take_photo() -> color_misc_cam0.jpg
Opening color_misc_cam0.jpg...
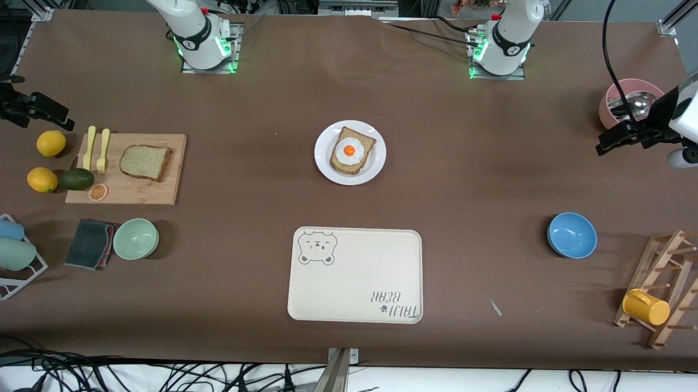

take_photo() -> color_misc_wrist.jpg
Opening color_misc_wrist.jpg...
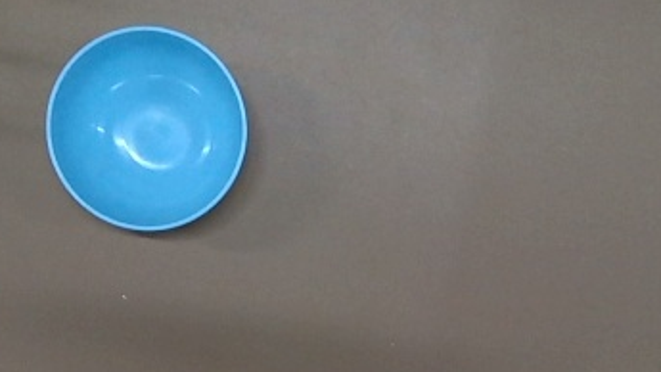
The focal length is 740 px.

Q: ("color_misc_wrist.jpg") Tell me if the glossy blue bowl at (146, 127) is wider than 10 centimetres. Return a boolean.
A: true
